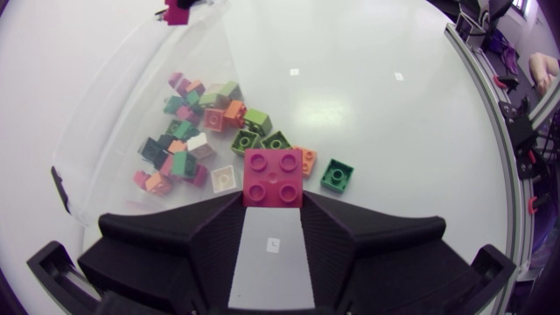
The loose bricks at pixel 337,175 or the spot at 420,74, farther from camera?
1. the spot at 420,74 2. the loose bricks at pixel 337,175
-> 1
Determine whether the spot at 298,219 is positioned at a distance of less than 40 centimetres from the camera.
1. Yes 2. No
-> 1
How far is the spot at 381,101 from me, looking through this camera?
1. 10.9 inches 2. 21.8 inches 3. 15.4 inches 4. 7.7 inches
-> 1
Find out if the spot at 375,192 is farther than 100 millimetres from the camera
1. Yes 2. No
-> 1
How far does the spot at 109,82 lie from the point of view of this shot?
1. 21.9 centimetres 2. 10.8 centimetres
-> 1
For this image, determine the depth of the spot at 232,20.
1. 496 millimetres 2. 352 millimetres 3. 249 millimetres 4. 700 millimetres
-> 1
